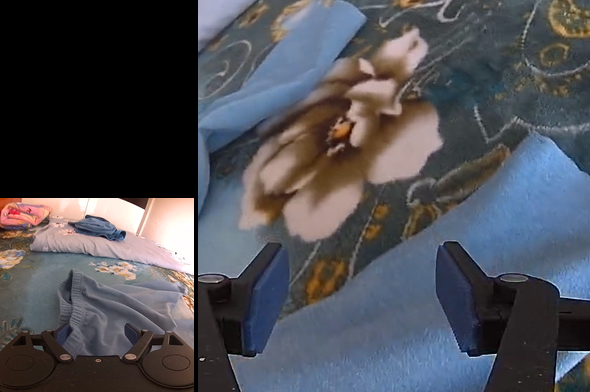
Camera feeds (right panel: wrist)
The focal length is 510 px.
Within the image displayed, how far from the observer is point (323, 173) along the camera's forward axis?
307 mm

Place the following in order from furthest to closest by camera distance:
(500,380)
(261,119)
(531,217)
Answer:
1. (261,119)
2. (531,217)
3. (500,380)

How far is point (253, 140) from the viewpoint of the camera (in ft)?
1.24

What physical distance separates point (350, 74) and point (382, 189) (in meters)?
0.12

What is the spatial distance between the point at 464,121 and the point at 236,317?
19.9 centimetres

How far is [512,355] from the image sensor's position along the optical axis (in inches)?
2.91

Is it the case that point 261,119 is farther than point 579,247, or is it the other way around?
point 261,119

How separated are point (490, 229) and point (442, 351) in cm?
6.3

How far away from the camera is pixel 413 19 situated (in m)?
0.36

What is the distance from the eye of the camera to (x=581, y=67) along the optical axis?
0.25m

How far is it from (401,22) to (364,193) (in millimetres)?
152

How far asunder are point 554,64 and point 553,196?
86 millimetres

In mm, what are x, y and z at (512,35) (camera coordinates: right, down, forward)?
(70, -93, 290)

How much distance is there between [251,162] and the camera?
1.180 ft

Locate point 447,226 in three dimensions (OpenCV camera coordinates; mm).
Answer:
(23, 13, 222)

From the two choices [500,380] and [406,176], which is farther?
[406,176]

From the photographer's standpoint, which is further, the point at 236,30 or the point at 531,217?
the point at 236,30

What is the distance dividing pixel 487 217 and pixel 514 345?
140mm

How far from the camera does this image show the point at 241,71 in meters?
0.47

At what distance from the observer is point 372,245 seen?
0.840ft

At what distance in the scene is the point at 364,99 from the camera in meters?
0.33

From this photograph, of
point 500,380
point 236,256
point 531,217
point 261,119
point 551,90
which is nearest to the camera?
point 500,380

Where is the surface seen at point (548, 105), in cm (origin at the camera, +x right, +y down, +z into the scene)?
(7.7, -4.3, 24.6)
